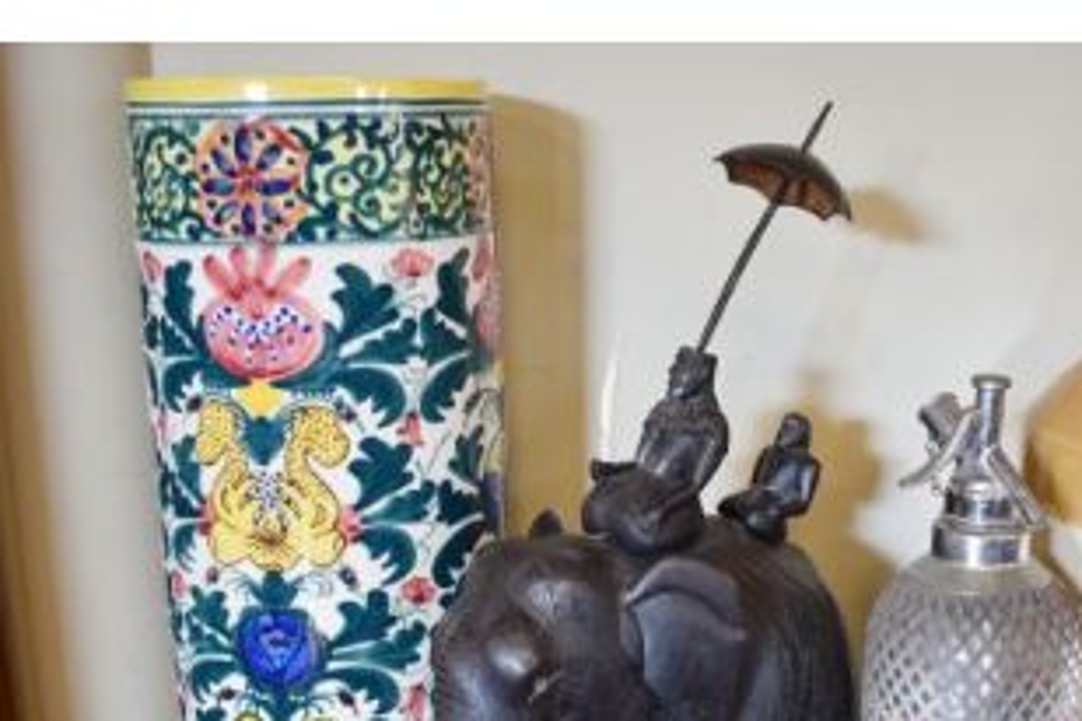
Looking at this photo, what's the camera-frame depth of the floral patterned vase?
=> 1.20 m
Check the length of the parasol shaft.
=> 0.14 m
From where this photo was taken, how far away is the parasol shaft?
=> 1.23 m
